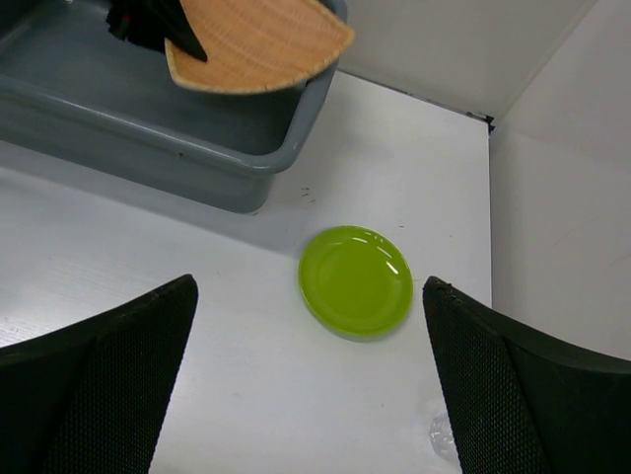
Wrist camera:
With the gripper as reference, the green plate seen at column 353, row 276 sits to the right.
The approach depth from the fingertips to the green plate is about 0.197 meters.
